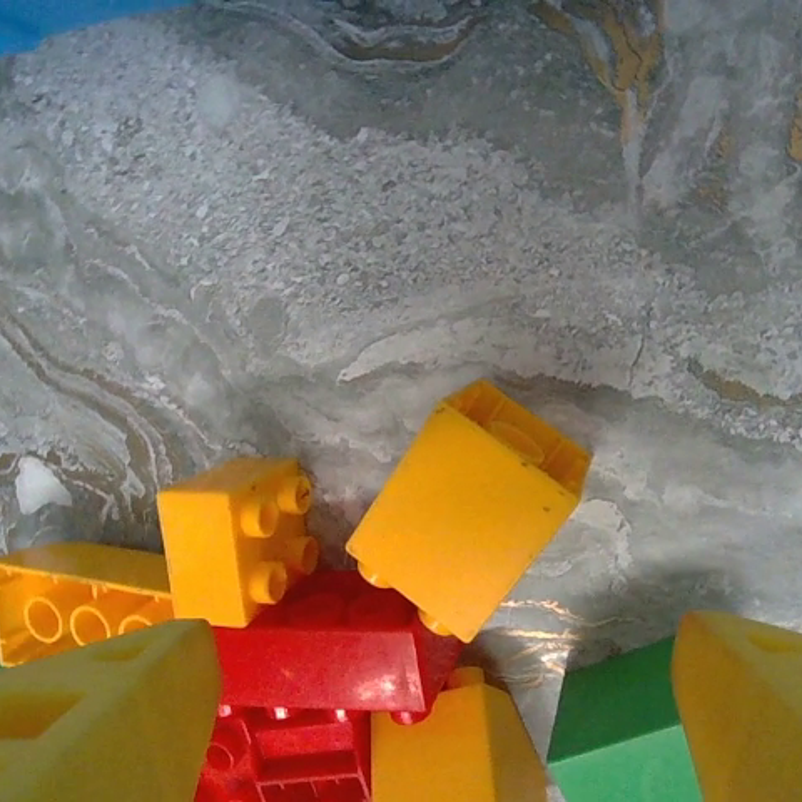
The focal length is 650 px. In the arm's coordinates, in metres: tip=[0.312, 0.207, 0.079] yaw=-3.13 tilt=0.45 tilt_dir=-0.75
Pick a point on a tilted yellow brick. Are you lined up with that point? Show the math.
Tilted yellow brick: at (468, 507)
Where the gripper would land: (500, 567)
Offset right in the picture ~ -0.006 m
Offset up in the picture ~ 0.012 m
Picture right, in the arm's axes = (cos(yaw), sin(yaw)) = (cos(-3.13), sin(-3.13)) = (-1.000, -0.012)
Picture up, in the arm's axes = (-sin(yaw), cos(yaw)) = (0.012, -1.000)
Move = offset right * picture right + offset up * picture up = -0.006 * (-1.000, -0.012) + 0.012 * (0.012, -1.000) = (0.006, -0.012) m
Goal = tip + move = (0.312, 0.207) + (0.006, -0.012) = (0.318, 0.195) m
Distance to move = sqrt(0.006**2 + (-0.012)**2) = 0.013 m
Lined up (within 0.02 m)? 0.013 < 0.02, so yes
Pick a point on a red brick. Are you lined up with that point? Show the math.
Red brick: at (321, 652)
Where the gripper would land: (500, 567)
Offset right in the picture ~ -0.040 m
Offset up in the picture ~ -0.024 m
Picture right, in the arm's axes = (cos(yaw), sin(yaw)) = (cos(-3.13), sin(-3.13)) = (-1.000, -0.012)
Picture up, in the arm's axes = (-sin(yaw), cos(yaw)) = (0.012, -1.000)
Move = offset right * picture right + offset up * picture up = -0.040 * (-1.000, -0.012) + (-0.024) * (0.012, -1.000) = (0.040, 0.024) m
Goal = tip + move = (0.312, 0.207) + (0.040, 0.024) = (0.352, 0.231) m
Distance to move = sqrt(0.040**2 + 0.024**2) = 0.047 m
Lined up (within 0.02 m)? 0.047 >= 0.02, so no
